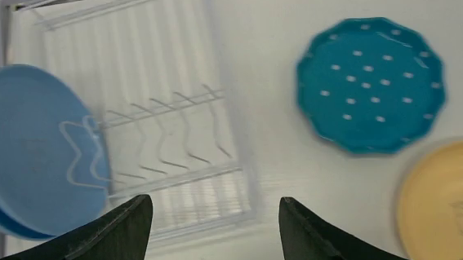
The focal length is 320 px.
Question: After a top-bottom mirror of this image, would the part of the light blue plate at x=22, y=156 sit in the left or right half?
Answer: Left

Question: Splitting the photo down the middle, which half would be safe to throw away if the part of the light blue plate at x=22, y=156 is needed, left or right?
Answer: Right

Question: Which way, left or right, should the robot turn its wrist to bring the yellow plate at x=445, y=199 to the middle of the picture?
Answer: Right

Question: If the two vertical halves of the frame changed places, would the part of the yellow plate at x=445, y=199 be found to the left of the centre line?
Answer: Yes

